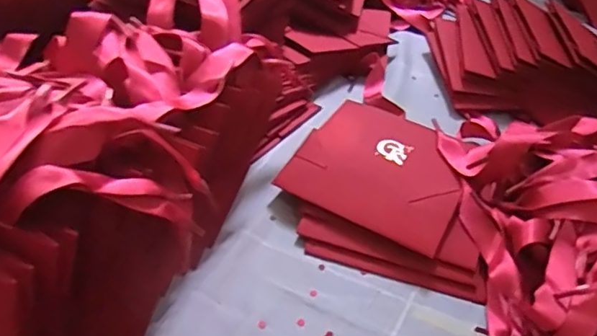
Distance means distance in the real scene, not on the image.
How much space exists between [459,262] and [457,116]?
21.9 cm

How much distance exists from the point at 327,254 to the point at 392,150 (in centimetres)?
12.1

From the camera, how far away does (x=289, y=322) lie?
383 mm

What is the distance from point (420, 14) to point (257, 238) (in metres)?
0.44

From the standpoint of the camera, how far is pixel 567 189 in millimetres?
409

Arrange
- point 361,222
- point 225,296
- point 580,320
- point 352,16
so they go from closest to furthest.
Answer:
point 580,320
point 225,296
point 361,222
point 352,16

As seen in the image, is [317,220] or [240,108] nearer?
[240,108]

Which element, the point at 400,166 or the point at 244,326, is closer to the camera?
the point at 244,326

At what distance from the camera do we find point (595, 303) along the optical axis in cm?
35.6

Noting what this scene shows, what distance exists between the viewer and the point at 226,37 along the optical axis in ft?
1.40

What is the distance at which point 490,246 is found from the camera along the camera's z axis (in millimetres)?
418

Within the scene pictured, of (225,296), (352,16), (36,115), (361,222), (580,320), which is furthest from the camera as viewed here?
(352,16)

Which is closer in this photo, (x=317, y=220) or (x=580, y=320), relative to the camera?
(x=580, y=320)

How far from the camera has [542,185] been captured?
41.8 centimetres

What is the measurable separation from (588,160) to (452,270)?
0.13 metres

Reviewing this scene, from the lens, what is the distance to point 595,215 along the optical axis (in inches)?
15.64

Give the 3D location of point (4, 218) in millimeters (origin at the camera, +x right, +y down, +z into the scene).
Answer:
(-131, 22, 252)

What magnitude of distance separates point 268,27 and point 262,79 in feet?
0.47

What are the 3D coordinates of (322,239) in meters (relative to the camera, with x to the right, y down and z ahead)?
(0.019, 0.056, 0.435)

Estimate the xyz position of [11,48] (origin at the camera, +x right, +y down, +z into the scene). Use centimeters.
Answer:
(-26.4, -11.0, 51.8)

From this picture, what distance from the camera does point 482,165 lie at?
448 mm

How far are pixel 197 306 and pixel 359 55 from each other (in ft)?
1.14

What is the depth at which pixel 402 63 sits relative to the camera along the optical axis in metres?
0.66
